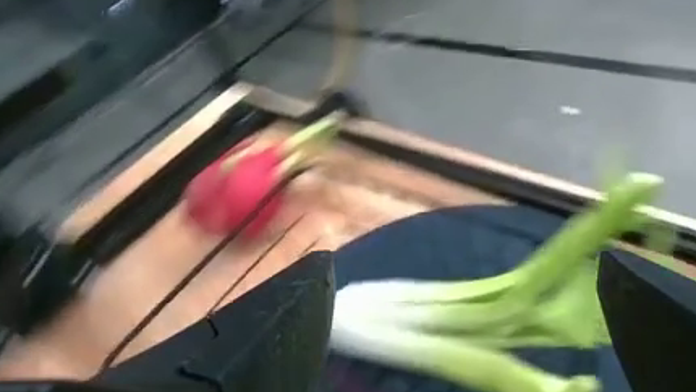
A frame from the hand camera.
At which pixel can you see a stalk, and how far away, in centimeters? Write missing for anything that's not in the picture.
(500, 319), 39 cm
